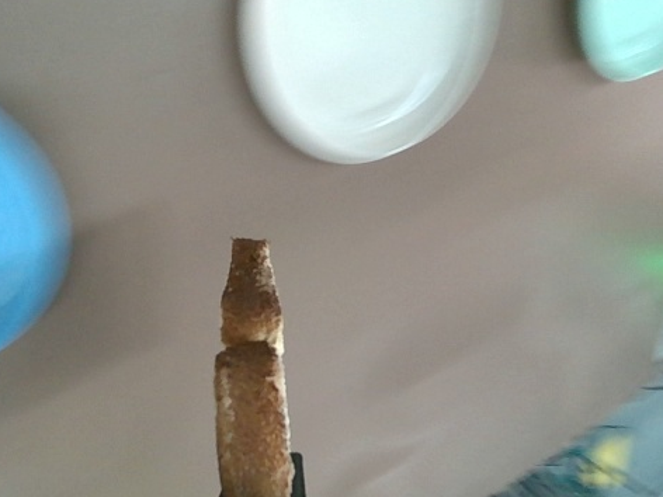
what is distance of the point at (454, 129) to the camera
~505 mm
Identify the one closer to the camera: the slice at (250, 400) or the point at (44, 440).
the slice at (250, 400)
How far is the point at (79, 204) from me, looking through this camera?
~362 mm
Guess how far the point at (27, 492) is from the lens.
~423 mm
